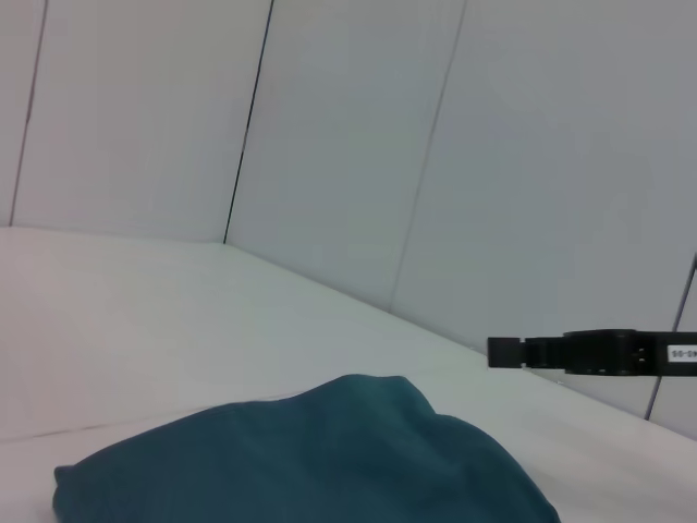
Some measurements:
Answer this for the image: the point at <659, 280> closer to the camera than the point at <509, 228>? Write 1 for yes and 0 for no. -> 1
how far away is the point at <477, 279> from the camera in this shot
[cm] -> 92.6 centimeters
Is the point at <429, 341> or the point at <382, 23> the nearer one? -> the point at <429, 341>
